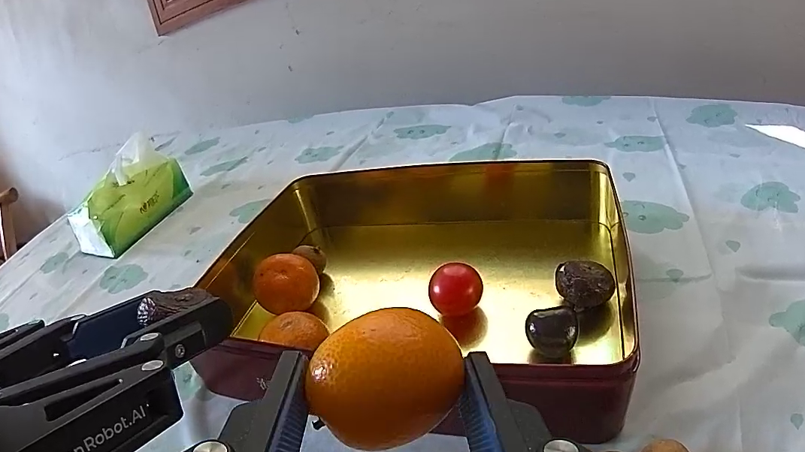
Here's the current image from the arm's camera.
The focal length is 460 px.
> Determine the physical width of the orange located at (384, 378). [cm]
~3.7 centimetres
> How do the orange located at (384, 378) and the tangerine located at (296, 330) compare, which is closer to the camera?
the orange
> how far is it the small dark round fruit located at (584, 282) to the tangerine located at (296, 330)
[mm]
~151 millimetres
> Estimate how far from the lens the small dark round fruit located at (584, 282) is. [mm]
~224 millimetres
